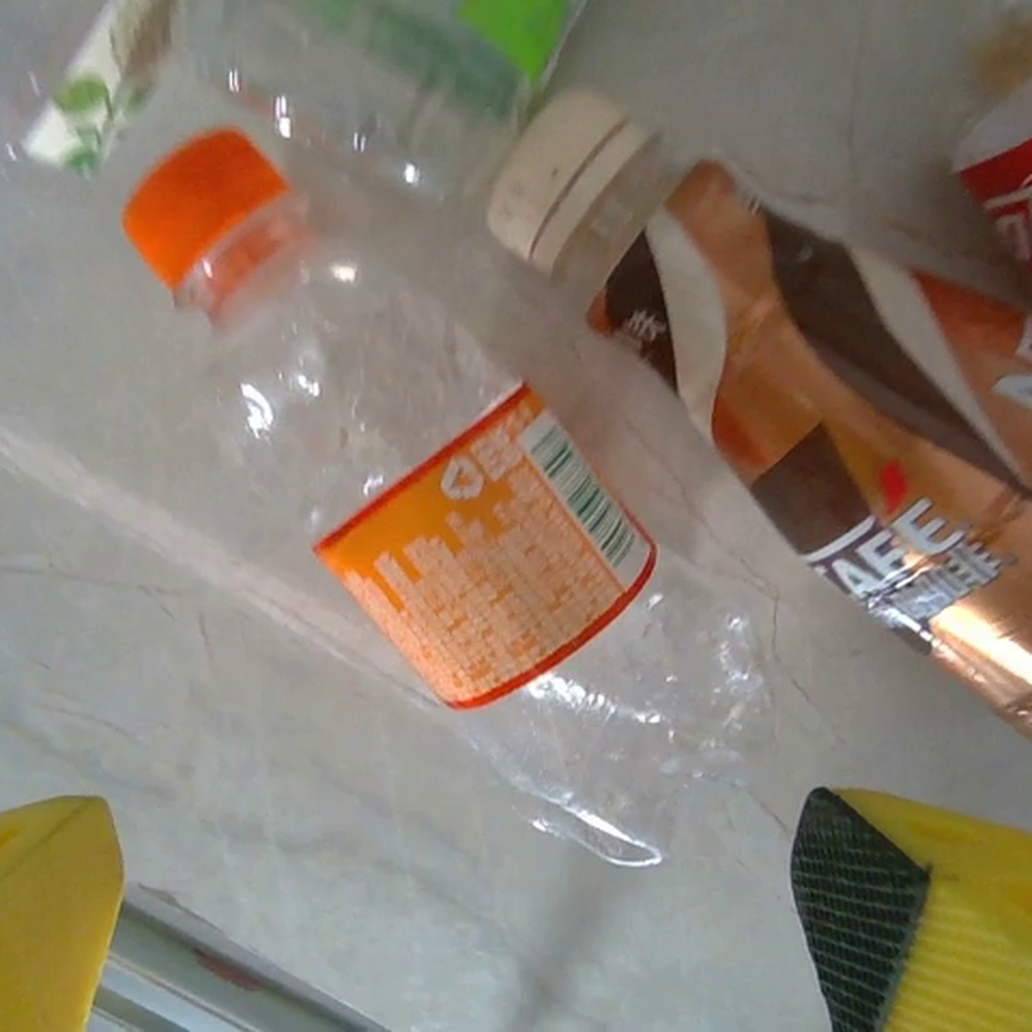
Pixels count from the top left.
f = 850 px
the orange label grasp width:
4.7 centimeters
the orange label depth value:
14.1 centimeters
